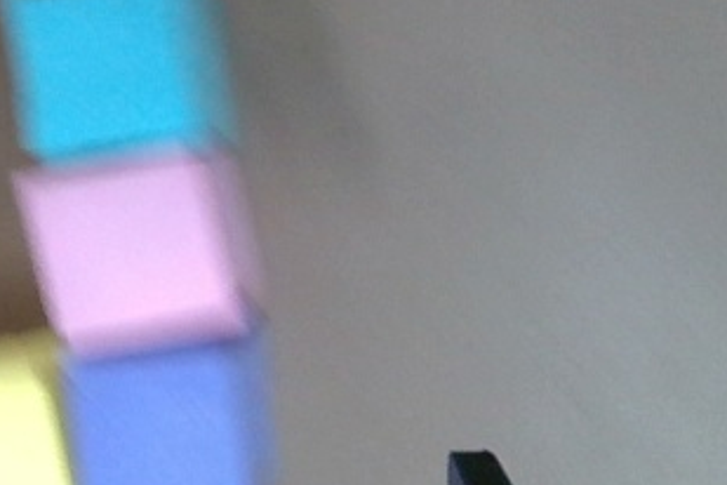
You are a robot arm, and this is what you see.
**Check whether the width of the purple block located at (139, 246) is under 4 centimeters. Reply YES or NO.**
NO

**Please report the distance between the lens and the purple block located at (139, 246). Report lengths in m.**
About 0.296 meters from the camera.

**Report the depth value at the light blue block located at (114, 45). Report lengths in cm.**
Looks like 30.0 centimeters.

